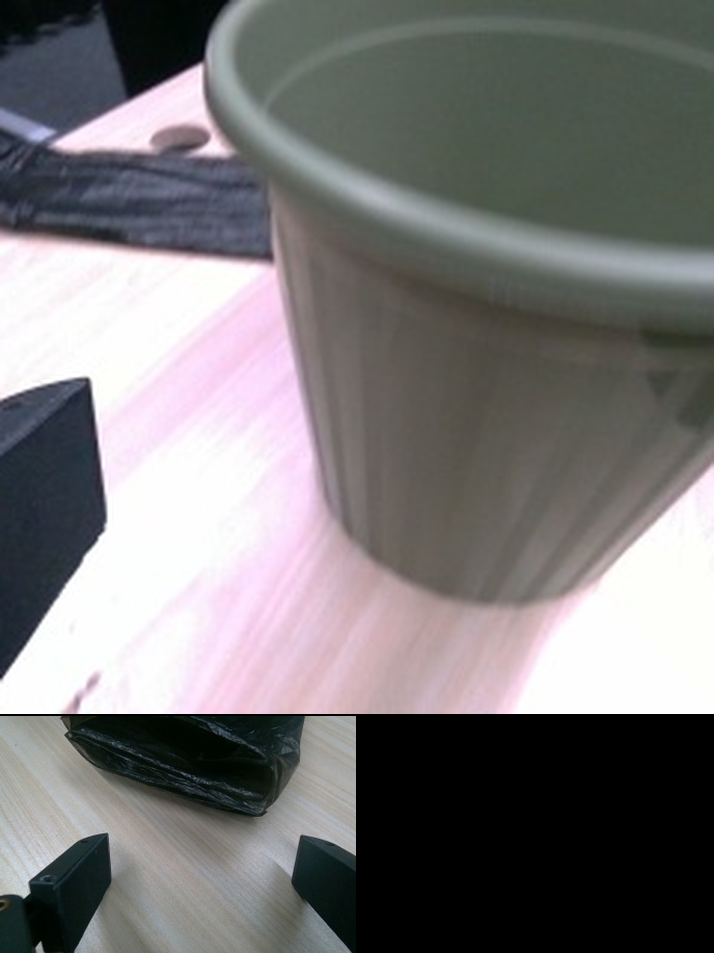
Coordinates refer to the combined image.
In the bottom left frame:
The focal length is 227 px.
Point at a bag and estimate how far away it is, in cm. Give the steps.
Pixel: (188, 750)
Endpoints: (87, 760), (299, 760)
Apparent span = 299 - 87 = 212 px
Physical span ≈ 10.7 cm
Distance from the camera = focal length × physical span / apparent span = 227 × 10.7 / 212 = 11.5 cm
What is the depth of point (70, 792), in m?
0.126
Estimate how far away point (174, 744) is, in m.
0.106
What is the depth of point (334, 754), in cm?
14.2
